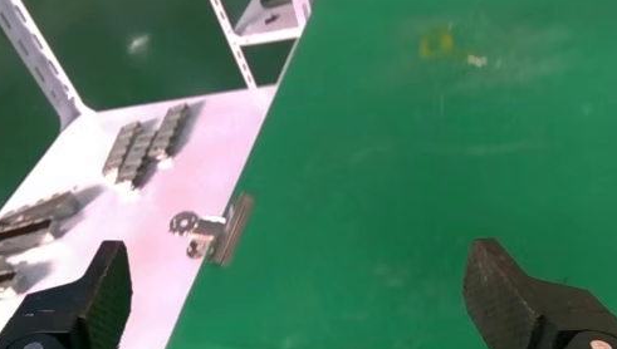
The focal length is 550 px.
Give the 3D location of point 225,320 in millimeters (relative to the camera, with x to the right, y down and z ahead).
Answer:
(-57, 99, 361)

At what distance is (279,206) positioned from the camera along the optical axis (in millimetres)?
432

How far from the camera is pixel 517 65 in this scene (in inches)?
19.32

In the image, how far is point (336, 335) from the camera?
1.090ft

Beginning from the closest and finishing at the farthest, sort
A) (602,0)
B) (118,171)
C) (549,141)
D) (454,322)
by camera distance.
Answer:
(454,322), (549,141), (602,0), (118,171)

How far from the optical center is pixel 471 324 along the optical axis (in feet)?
1.035

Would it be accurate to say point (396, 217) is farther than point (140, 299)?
No

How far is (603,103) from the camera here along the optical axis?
1.403 ft

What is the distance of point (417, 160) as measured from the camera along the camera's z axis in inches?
17.02

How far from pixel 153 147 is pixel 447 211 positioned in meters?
0.470

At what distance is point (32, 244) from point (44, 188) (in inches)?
4.83

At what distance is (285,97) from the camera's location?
551mm

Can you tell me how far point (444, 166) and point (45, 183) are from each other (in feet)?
1.965

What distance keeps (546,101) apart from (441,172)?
0.346 feet

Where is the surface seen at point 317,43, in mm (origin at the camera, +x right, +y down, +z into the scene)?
(8, -142, 614)

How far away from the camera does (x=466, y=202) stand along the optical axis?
387mm

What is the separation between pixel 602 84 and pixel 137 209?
50.1 centimetres

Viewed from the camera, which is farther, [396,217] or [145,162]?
[145,162]

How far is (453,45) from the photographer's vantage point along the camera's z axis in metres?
0.538

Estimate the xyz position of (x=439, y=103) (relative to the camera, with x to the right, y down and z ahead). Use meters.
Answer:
(0.108, -0.059, 0.480)

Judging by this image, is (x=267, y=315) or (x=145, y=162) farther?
(x=145, y=162)

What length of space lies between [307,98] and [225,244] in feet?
0.615

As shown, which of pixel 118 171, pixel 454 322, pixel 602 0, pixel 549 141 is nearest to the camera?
pixel 454 322
